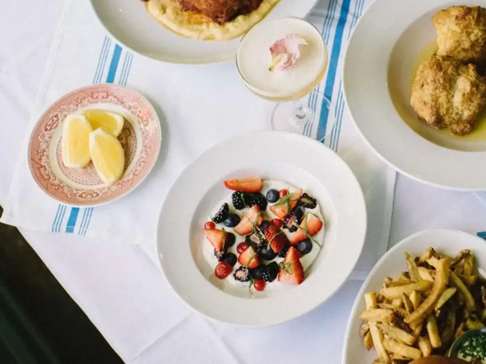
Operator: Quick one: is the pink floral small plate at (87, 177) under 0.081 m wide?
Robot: No.
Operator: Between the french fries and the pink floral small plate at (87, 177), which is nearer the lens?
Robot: The french fries.
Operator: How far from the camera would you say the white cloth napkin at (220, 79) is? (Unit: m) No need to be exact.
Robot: 1.02 m.
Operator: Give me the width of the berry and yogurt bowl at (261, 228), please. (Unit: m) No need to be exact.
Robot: 0.21 m.
